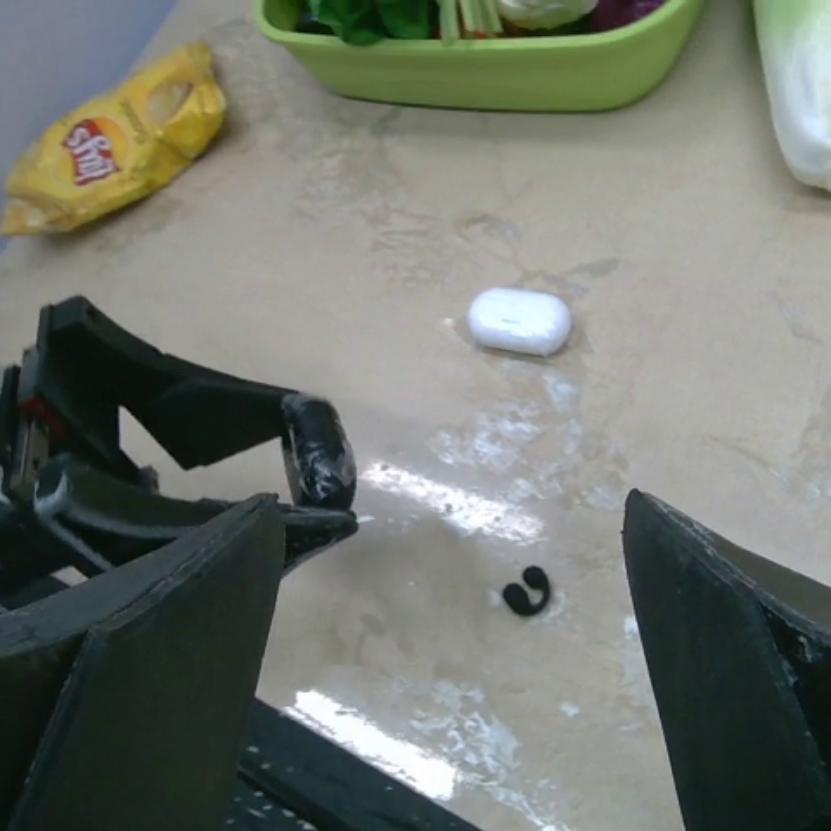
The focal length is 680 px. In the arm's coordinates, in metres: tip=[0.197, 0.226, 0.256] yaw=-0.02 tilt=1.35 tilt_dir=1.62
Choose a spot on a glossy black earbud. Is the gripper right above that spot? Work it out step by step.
Glossy black earbud: at (518, 601)
Spot straight below the gripper: (597, 658)
Error right in the image ~ -0.040 m
Error up in the image ~ 0.031 m
Image right, in the arm's axes = (cos(yaw), sin(yaw)) = (cos(-0.02), sin(-0.02)) = (1.000, -0.020)
Image up, in the arm's axes = (-sin(yaw), cos(yaw)) = (0.020, 1.000)
Move = error right * image right + error up * image up = -0.040 * (1.000, -0.020) + 0.031 * (0.020, 1.000) = (-0.039, 0.032) m
Goal = tip + move = (0.197, 0.226) + (-0.039, 0.032) = (0.158, 0.258) m
Length of the move = sqrt((-0.039)**2 + 0.032**2) = 0.050 m
Lined up (within 0.02 m)? 0.050 >= 0.02, so no
